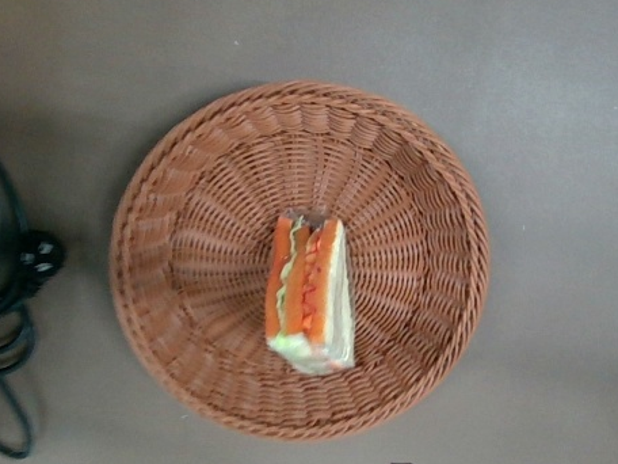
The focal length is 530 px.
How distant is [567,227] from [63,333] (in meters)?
0.455

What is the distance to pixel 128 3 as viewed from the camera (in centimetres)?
40.1

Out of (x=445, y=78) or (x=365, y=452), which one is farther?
(x=365, y=452)

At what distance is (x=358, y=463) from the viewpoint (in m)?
0.509

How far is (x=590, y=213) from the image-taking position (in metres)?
0.459

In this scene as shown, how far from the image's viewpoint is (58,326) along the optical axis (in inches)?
18.08

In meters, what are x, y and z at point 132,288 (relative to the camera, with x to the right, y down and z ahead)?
(-0.138, 0.044, 0.408)

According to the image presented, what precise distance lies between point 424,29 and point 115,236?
284 millimetres

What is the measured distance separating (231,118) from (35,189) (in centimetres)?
17.8

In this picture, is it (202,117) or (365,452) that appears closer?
(202,117)

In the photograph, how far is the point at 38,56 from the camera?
1.334 feet

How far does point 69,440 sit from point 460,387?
0.376 meters

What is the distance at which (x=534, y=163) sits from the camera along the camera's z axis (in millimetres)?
445

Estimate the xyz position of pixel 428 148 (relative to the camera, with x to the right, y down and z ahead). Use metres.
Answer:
(0.088, -0.061, 0.391)

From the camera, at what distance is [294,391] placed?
459mm

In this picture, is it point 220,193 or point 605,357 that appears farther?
point 605,357

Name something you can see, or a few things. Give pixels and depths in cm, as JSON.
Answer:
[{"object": "basket", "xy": [298, 261], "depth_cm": 37.9}]

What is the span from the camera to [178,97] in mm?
419
